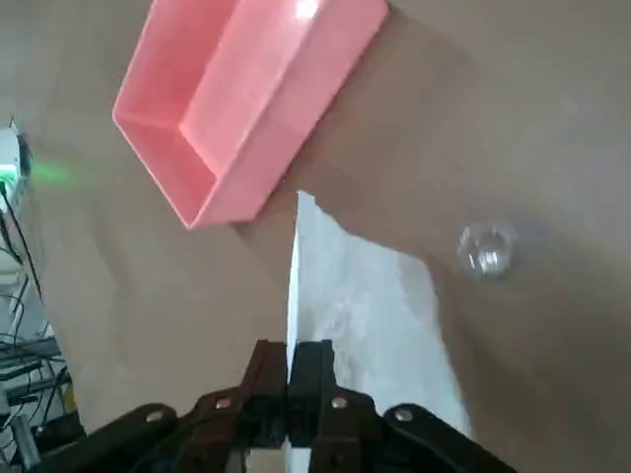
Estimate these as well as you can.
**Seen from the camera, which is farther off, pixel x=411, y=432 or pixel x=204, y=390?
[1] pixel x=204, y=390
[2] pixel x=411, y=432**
[1]

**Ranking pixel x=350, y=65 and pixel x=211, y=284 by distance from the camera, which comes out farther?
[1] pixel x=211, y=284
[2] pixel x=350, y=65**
[1]

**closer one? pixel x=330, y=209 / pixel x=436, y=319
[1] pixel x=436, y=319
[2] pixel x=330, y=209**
[1]

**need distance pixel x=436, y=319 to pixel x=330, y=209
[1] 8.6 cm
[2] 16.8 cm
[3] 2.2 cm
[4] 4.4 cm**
[2]

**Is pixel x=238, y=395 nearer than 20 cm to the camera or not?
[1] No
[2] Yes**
[2]

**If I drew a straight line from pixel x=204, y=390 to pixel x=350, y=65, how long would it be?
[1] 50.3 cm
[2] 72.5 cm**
[1]

